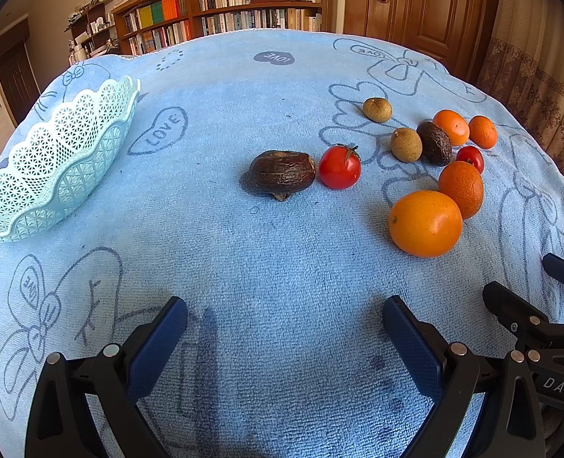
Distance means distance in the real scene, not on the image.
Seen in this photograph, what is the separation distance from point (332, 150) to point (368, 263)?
0.07 m

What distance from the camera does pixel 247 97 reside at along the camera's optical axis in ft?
0.74

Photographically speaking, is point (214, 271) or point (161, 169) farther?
point (161, 169)

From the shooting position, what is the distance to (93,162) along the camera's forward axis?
4.52 inches

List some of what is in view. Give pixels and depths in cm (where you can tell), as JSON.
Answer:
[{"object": "rough-skinned mandarin", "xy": [462, 189], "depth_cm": 11.9}, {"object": "pale mint lattice plastic basket", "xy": [51, 159]}, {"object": "red stemmed tomato", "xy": [340, 167], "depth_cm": 13.7}, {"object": "wrinkled dark brown avocado", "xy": [282, 173], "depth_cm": 12.6}]

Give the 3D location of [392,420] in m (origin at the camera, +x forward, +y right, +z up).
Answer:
(0.072, 0.049, -0.085)

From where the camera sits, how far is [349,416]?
76 millimetres

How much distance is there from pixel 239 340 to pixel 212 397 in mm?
30

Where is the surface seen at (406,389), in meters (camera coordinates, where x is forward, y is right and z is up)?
(0.081, 0.057, -0.074)

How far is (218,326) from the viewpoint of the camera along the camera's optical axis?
104 mm

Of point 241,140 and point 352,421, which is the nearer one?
point 352,421

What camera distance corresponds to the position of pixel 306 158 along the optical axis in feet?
0.43

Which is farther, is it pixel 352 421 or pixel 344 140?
pixel 344 140

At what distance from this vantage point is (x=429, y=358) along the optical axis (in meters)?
0.06

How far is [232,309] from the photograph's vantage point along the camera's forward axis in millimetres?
109

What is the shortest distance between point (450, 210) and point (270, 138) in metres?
0.14

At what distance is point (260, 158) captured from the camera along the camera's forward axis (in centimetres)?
13.5

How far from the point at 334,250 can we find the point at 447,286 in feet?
0.23
